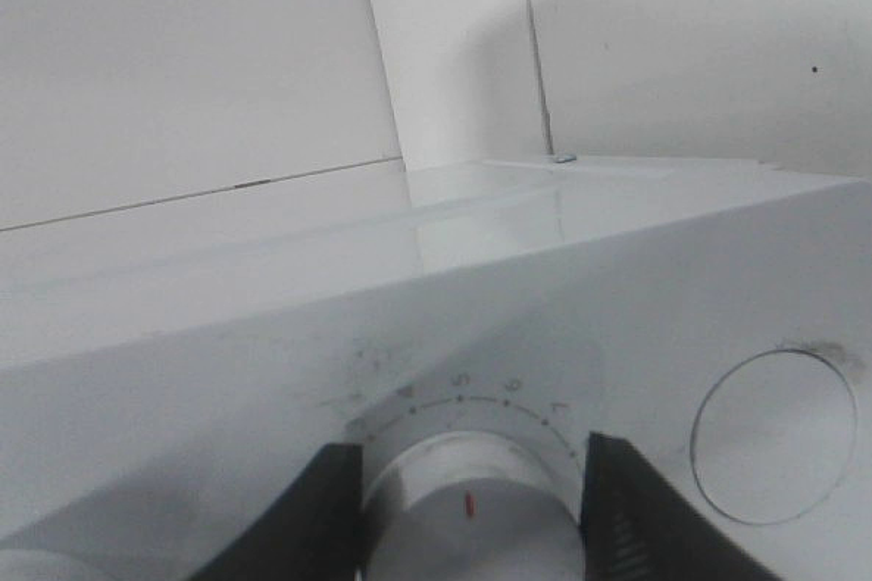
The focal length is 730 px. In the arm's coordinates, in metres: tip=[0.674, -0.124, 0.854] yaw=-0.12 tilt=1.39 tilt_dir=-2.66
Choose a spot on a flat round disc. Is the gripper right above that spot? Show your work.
Flat round disc: pixel (772, 436)
Going straight down, the gripper lands at: (471, 499)
Error right in the image ≈ -0.004 m
Error up in the image ≈ -0.011 m (measured in the arm's xy plane; from this camera angle, the point appears above the landing spot)
Image right, in the arm's axes = (cos(yaw), sin(yaw)) = (cos(-0.12), sin(-0.12)) = (0.993, -0.120)
Image up, in the arm's axes = (-sin(yaw), cos(yaw)) = (0.120, 0.993)
Move = error right × image right + error up × image up = -0.004 × (0.993, -0.120) + (-0.011) × (0.120, 0.993) = (-0.005, -0.010) m
Target = tip + move = (0.674, -0.124) + (-0.005, -0.010) = (0.669, -0.134) m
Distance to move = √((-0.005)² + (-0.010)²) = 0.011 m
Lined up (within 0.02 m)? 0.011 < 0.02, so yes
